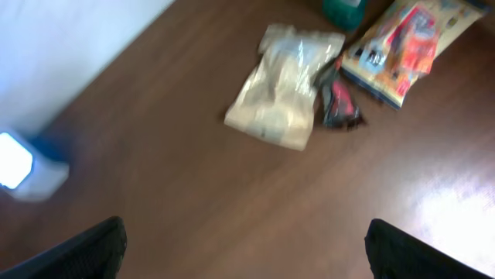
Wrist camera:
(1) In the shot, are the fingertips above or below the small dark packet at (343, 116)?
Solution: below
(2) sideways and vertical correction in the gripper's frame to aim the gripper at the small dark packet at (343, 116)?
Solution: right: 0.172 meters, then down: 0.079 meters
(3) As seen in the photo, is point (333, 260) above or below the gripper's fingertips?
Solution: below
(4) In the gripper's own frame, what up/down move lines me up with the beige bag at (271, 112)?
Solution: down: 0.075 meters
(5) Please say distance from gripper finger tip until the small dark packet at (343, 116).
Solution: 0.401 meters
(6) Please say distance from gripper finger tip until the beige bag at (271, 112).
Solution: 0.371 meters
